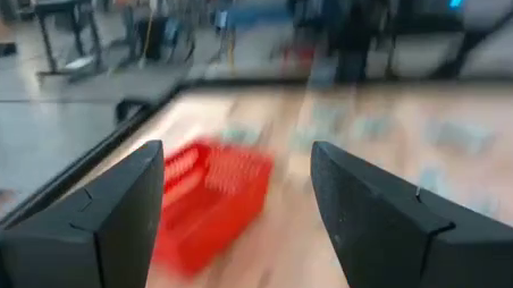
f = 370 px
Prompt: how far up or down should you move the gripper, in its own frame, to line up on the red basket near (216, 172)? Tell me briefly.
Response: Move the gripper 143mm down.

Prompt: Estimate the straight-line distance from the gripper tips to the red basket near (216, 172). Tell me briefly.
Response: The gap is 261mm.

